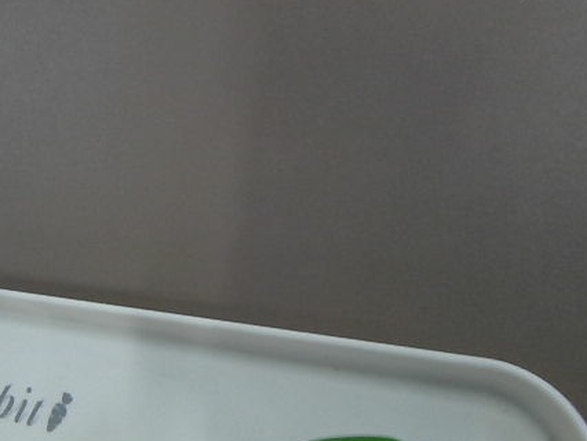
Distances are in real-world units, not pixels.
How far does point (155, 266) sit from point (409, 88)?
4.86 inches

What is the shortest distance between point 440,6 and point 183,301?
6.02 inches

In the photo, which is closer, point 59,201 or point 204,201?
point 204,201

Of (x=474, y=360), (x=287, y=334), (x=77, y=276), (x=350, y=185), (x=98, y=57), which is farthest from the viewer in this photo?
(x=98, y=57)

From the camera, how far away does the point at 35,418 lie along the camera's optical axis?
25.5 cm

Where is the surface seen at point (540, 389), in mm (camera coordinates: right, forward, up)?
(74, 194, -51)

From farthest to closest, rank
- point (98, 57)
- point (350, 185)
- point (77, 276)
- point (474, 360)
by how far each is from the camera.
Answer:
point (98, 57)
point (77, 276)
point (350, 185)
point (474, 360)

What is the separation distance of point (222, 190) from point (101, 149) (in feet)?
0.216

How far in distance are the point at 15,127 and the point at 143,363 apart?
13.9cm

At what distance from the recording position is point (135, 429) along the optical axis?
0.790 ft

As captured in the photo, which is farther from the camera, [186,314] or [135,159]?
[135,159]

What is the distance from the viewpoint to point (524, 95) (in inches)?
9.25

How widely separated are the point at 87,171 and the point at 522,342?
19.3 centimetres

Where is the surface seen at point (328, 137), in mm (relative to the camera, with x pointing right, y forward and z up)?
(14, 253, 33)

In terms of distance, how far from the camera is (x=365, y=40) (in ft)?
0.853

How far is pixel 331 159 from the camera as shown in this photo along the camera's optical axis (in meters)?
0.250

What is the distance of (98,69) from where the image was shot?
298 mm

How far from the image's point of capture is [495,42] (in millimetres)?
244

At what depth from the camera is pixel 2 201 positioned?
29.4 cm

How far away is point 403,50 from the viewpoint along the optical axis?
9.99 inches

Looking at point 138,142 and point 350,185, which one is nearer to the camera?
point 350,185

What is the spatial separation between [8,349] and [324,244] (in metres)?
0.146

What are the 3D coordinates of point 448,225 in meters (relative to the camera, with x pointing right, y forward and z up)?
(0.055, 0.230, -0.002)
